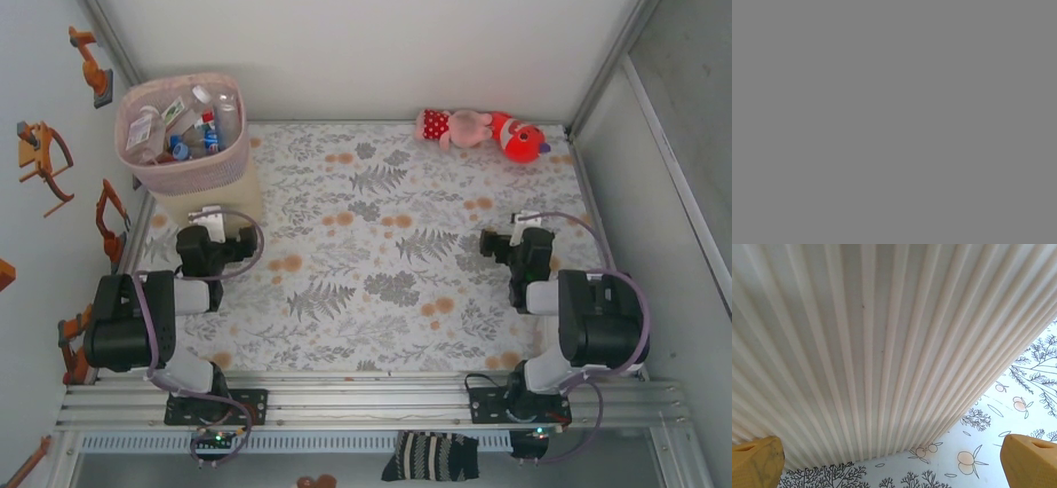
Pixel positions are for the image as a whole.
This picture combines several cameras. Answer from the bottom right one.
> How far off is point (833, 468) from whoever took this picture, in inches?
5.6
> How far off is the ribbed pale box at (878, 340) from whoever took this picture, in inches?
2.5
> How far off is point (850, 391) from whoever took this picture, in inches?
3.1
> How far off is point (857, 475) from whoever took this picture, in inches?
5.5
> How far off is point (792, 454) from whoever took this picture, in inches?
4.4
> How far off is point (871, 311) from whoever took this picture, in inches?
2.2
